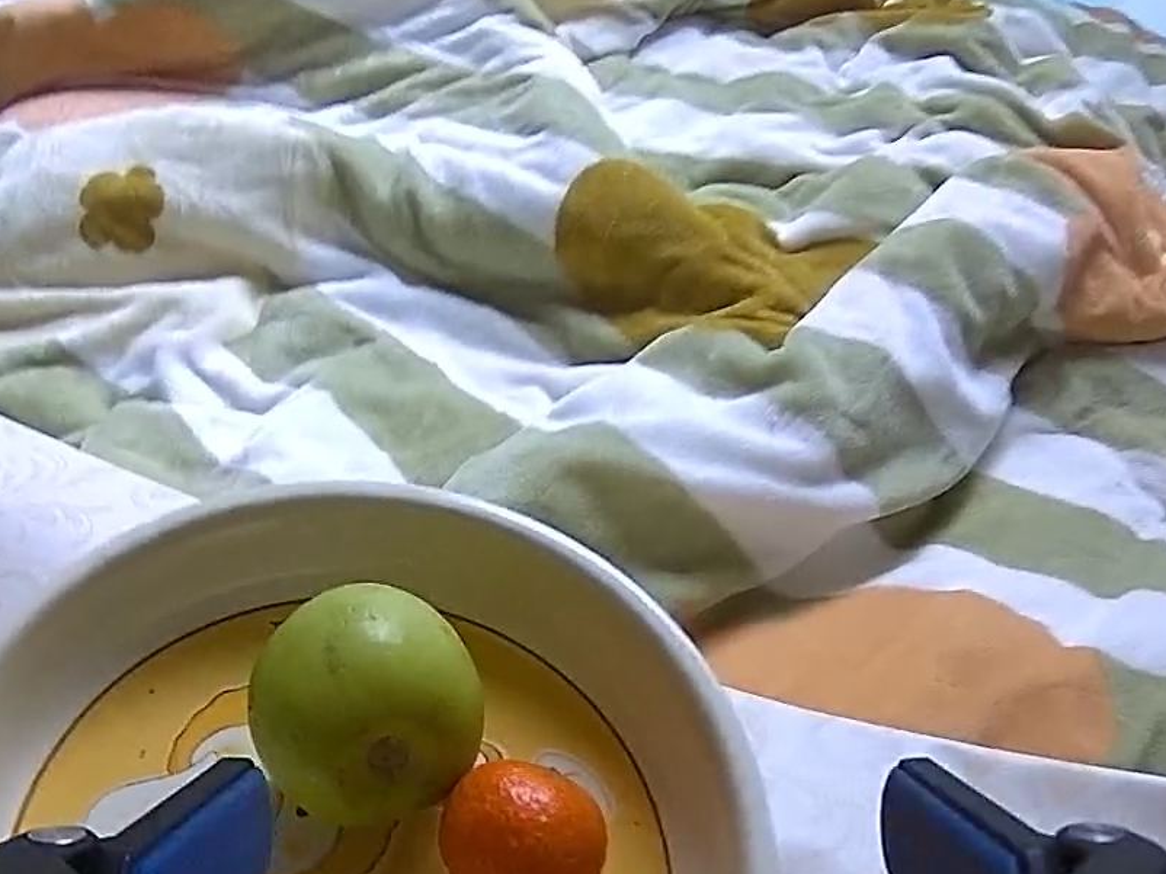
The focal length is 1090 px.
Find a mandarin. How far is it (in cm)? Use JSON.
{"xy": [521, 838], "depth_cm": 21.2}
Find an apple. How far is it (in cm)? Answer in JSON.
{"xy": [368, 726], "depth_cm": 21.7}
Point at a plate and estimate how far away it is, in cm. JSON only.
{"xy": [320, 519], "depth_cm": 27.0}
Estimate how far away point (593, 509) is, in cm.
46.6
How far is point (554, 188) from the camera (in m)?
0.621
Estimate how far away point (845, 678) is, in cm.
43.4
